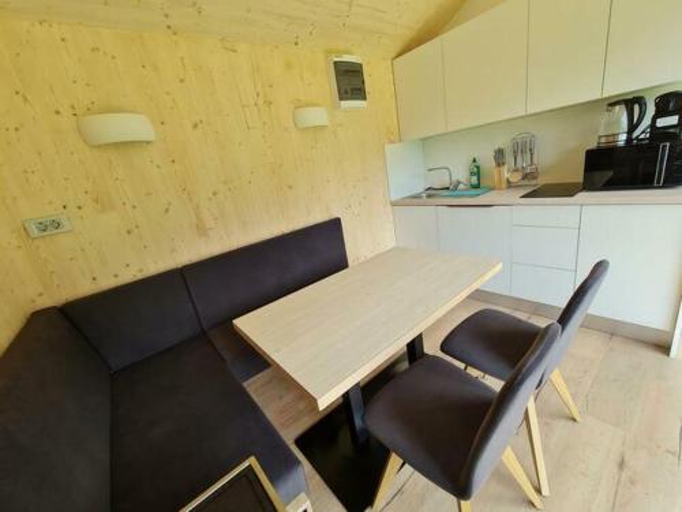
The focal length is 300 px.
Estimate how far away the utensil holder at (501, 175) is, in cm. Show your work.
Edge pixels: (500, 165), (501, 189)
Real span ≈ 19.7 cm
Span in the image = sqrt((501 - 500)^2 + (189 - 165)^2) = 24 px
Distance = focal length * real span / span in the image = 300 * 19.7 / 24 = 246.2 cm
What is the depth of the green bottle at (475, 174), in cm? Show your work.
Edge pixels: (474, 157), (475, 188)
Real span ≈ 27.7 cm
Span in the image = sqrt((475 - 474)^2 + (188 - 157)^2) = 31 px
Distance = focal length * real span / span in the image = 300 * 27.7 / 31 = 268.1 cm
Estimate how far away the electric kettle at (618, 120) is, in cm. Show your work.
Edge pixels: (622, 98), (622, 145)
Real span ≈ 27.3 cm
Span in the image = 145 - 98 = 47 px
Distance = focal length * real span / span in the image = 300 * 27.3 / 47 = 174.3 cm
